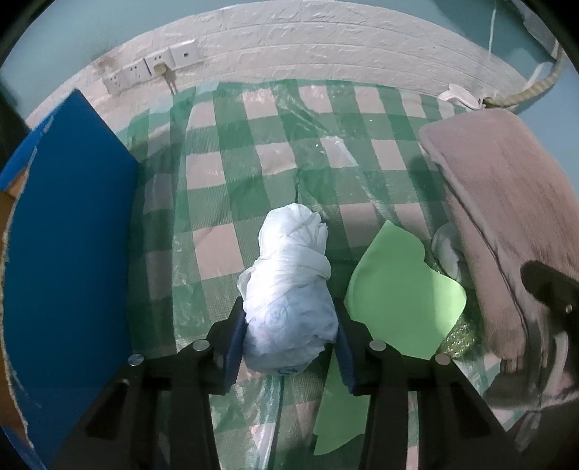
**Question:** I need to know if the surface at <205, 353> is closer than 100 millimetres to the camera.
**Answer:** yes

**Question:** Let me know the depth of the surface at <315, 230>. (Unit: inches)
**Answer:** 5.0 inches

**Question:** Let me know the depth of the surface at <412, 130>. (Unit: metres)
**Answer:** 0.203 metres

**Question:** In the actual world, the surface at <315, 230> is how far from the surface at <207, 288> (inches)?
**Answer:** 3.0 inches

